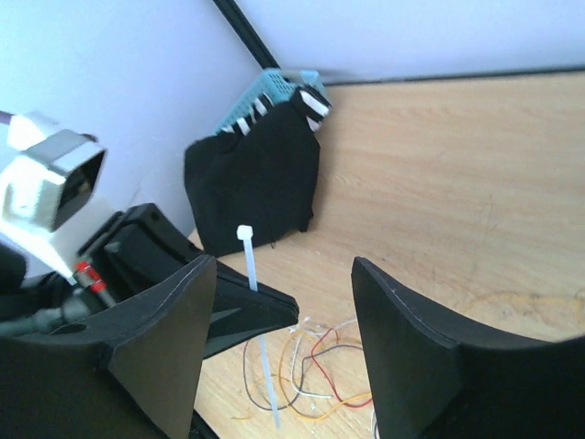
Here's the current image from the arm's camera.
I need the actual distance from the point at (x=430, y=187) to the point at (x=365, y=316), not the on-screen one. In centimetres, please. Approximately 46.7 centimetres
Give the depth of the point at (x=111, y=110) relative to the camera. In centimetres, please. Approximately 72.8 centimetres
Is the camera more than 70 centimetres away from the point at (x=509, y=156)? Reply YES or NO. NO
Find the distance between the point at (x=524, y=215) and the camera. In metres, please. Approximately 0.451 metres
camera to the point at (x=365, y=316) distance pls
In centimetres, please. Approximately 12.8 centimetres
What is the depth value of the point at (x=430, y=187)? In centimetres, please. Approximately 54.9 centimetres
